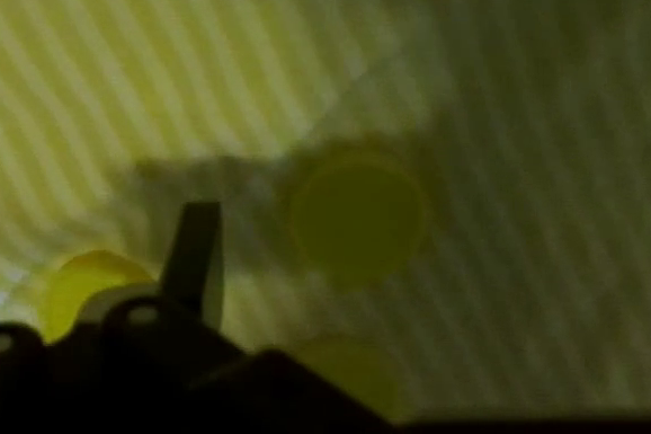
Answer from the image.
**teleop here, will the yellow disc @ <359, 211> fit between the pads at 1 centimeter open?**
no

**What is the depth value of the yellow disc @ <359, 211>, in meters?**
The yellow disc @ <359, 211> sits about 0.187 meters away.

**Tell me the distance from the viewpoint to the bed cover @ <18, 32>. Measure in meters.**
About 0.178 meters from the camera.

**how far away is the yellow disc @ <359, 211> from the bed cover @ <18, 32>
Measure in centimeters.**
Straight line: 8.5 centimeters.

